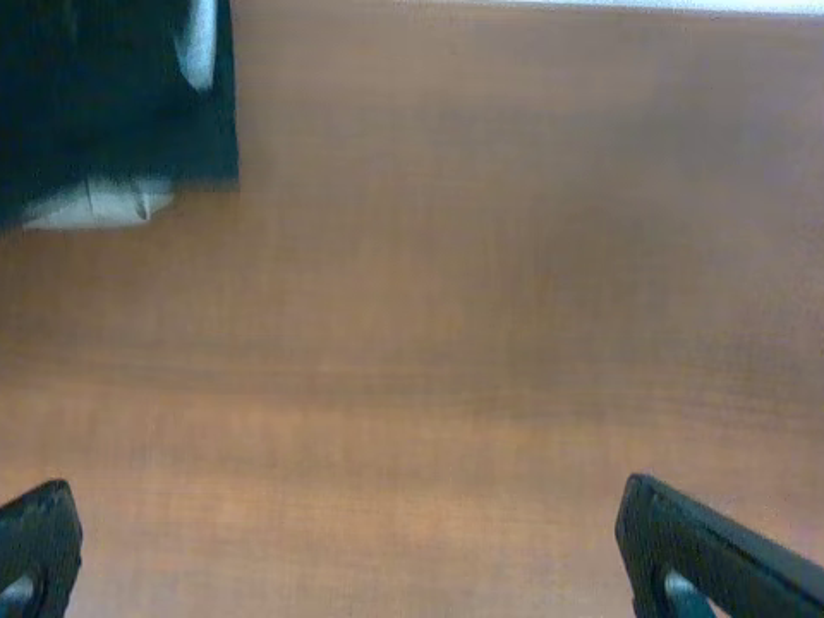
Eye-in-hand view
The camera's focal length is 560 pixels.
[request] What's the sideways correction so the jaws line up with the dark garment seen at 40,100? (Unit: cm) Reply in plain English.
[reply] Measured sideways from the fingers, the position of the dark garment seen at 40,100 is 23.5 centimeters to the left.
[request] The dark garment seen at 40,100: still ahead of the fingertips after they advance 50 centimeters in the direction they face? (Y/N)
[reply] N.
